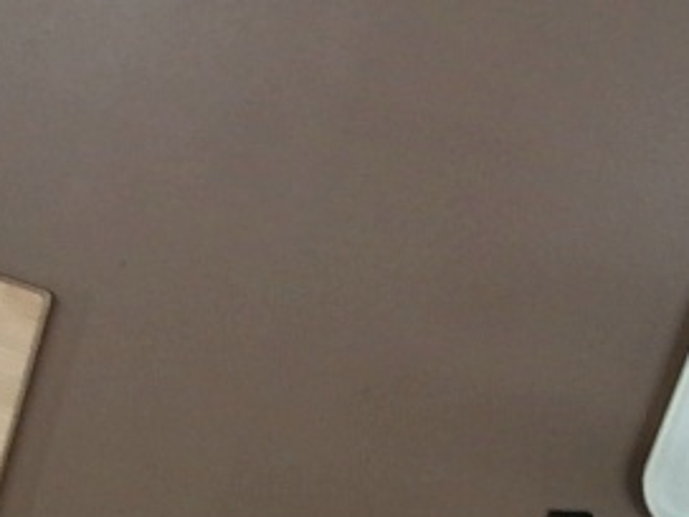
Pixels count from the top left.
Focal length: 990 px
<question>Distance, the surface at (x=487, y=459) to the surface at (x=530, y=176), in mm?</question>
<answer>Roughly 174 millimeters.</answer>
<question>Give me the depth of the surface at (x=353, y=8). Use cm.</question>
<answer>Roughly 57.4 centimeters.</answer>
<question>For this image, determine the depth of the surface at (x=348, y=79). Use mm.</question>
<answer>Roughly 580 millimeters.</answer>
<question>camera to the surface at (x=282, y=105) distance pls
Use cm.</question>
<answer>Roughly 58.3 centimeters.</answer>
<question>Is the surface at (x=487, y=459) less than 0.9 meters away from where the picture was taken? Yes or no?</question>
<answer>Yes.</answer>
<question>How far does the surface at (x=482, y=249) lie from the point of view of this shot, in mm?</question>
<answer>Roughly 591 millimeters.</answer>
